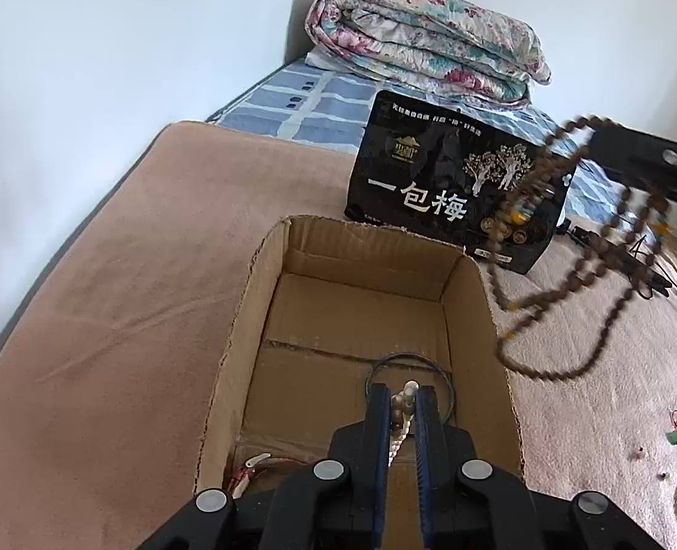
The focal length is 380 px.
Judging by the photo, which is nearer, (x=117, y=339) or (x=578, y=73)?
(x=117, y=339)

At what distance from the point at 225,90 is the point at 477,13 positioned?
73.7cm

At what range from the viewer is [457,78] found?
0.985 m

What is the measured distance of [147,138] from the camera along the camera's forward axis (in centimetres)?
45.6

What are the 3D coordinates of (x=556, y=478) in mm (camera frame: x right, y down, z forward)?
(167, 161, 230)

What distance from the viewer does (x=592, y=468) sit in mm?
236

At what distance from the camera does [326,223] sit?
0.315 m

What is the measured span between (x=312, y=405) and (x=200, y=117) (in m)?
0.565

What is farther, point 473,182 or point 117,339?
point 473,182

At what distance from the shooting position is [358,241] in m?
0.323

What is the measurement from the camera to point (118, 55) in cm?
31.9

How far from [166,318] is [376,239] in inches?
7.42

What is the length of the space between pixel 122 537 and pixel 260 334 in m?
0.183

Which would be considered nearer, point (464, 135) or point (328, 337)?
point (328, 337)

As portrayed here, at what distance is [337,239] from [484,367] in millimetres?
160

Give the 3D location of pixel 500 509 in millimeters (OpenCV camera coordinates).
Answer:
(29, 44, 55)

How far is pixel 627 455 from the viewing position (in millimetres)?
245

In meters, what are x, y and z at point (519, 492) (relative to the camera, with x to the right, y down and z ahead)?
(0.034, 0.043, 0.059)

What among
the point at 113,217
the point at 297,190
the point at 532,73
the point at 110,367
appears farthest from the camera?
the point at 532,73

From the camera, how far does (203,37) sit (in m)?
0.494

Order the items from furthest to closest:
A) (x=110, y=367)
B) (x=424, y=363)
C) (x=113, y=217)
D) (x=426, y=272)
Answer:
1. (x=113, y=217)
2. (x=426, y=272)
3. (x=424, y=363)
4. (x=110, y=367)

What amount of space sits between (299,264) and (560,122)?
5.456ft

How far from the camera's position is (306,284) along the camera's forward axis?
335 mm
